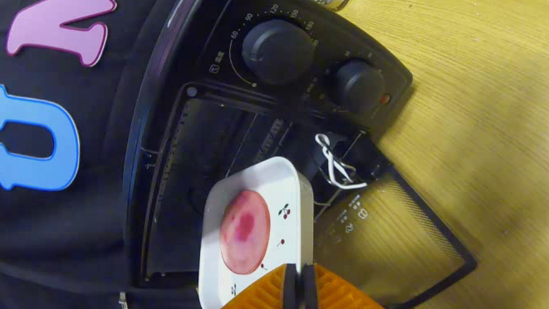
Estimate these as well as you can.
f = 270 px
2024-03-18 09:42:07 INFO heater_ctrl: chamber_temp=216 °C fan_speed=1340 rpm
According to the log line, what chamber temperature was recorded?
216 °C

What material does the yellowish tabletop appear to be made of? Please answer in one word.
Wood

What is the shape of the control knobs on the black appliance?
They are round.

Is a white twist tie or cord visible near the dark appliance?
Yes, it is.

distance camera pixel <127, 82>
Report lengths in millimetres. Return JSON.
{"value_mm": 584}

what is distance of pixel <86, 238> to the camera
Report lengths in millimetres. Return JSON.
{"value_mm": 711}

